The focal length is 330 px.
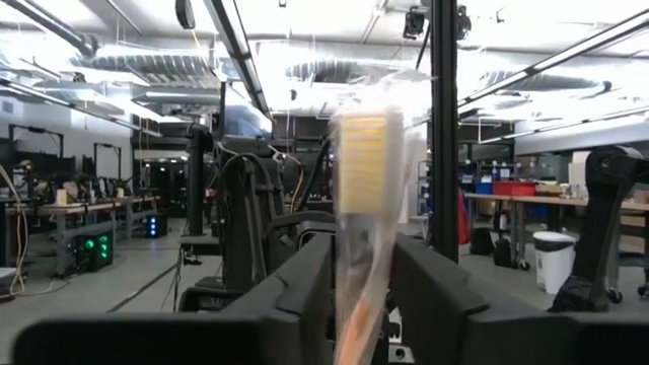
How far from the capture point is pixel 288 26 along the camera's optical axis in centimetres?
393.7

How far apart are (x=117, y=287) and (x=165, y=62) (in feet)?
8.917

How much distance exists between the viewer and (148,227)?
5.641 meters

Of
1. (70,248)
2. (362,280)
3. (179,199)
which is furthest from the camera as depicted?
(179,199)

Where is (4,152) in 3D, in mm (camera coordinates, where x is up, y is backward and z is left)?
(407, -3994, 3963)

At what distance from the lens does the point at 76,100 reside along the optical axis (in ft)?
15.770

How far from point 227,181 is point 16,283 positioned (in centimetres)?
473.0

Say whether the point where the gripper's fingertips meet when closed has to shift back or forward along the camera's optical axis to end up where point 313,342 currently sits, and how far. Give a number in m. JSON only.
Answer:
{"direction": "back", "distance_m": 0.040}

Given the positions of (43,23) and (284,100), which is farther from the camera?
(284,100)

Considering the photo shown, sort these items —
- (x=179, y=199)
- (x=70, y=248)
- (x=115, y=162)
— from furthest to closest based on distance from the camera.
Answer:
(x=179, y=199), (x=115, y=162), (x=70, y=248)

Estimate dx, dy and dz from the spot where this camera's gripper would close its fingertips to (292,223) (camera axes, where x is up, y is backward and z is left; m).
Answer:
(-0.014, -0.177, 0.040)

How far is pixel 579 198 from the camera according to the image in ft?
11.327

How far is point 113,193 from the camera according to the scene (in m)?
5.018

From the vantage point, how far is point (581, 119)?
4674 mm

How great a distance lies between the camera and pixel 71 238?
409.6 cm

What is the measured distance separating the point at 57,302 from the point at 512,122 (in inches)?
250.00

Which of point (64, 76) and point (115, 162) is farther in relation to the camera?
point (115, 162)

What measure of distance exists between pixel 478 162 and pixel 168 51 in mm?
4731

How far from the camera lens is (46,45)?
393.7 centimetres

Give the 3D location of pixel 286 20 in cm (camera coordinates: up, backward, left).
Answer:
(193.0, -382.2, 47.7)

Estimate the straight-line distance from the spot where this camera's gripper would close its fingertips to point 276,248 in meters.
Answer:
0.186

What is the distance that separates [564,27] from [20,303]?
638.0 cm

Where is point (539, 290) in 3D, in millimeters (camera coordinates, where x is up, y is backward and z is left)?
(-1130, -3506, -2294)

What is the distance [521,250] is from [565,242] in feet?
4.038

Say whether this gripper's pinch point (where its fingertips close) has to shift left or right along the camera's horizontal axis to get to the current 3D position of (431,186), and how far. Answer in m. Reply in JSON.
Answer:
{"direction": "right", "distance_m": 0.175}

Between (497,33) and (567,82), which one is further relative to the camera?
(567,82)

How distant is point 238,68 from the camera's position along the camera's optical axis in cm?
332.6
